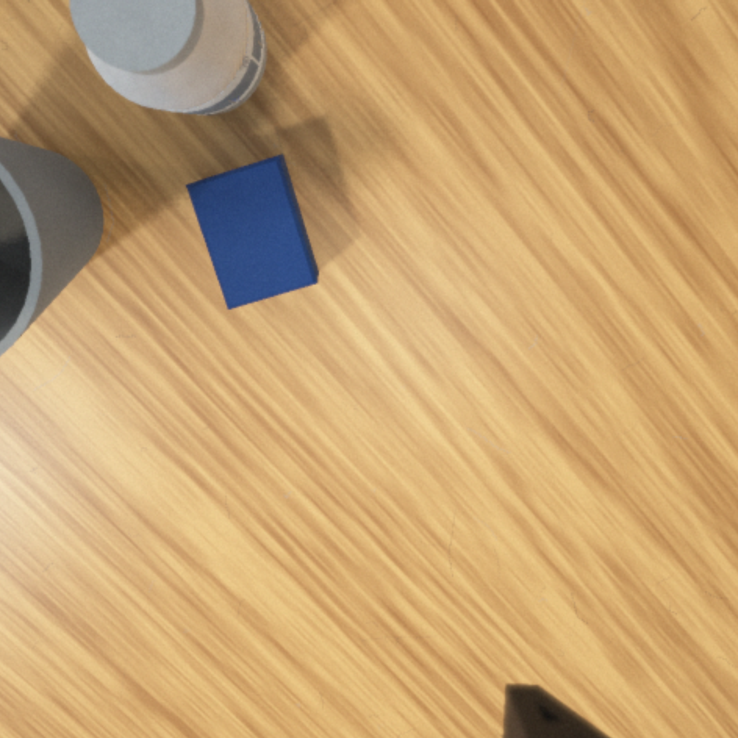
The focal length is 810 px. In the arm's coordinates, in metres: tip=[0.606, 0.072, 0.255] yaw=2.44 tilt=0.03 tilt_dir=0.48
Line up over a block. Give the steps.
Block: at (254, 232)
Where the gripper would land: (302, 328)
Offset right in the image ~ -0.016 m
Offset up in the image ~ 0.042 m
Image right, in the arm's axes = (cos(yaw), sin(yaw)) = (cos(2.44), sin(2.44)) = (-0.764, 0.645)
Image up, in the arm's axes = (-sin(yaw), cos(yaw)) = (-0.645, -0.764)
Move = offset right * image right + offset up * image up = -0.016 * (-0.764, 0.645) + 0.042 * (-0.645, -0.764) = (-0.015, -0.042) m
Goal = tip + move = (0.606, 0.072) + (-0.015, -0.042) = (0.591, 0.030) m
Distance to move = sqrt((-0.015)**2 + (-0.042)**2) = 0.045 m
Lined up already (within 0.02 m)? 0.045 >= 0.02, so no
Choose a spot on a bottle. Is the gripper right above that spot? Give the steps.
Bottle: at (175, 49)
Where the gripper would land: (302, 328)
Offset right in the image ~ -0.025 m
Offset up in the image ~ 0.096 m
Image right, in the arm's axes = (cos(yaw), sin(yaw)) = (cos(2.44), sin(2.44)) = (-0.764, 0.645)
Image up, in the arm's axes = (-sin(yaw), cos(yaw)) = (-0.645, -0.764)
Move = offset right * image right + offset up * image up = -0.025 * (-0.764, 0.645) + 0.096 * (-0.645, -0.764) = (-0.043, -0.089) m
Goal = tip + move = (0.606, 0.072) + (-0.043, -0.089) = (0.563, -0.017) m
Distance to move = sqrt((-0.043)**2 + (-0.089)**2) = 0.099 m
Lined up (within 0.02 m)? 0.099 >= 0.02, so no
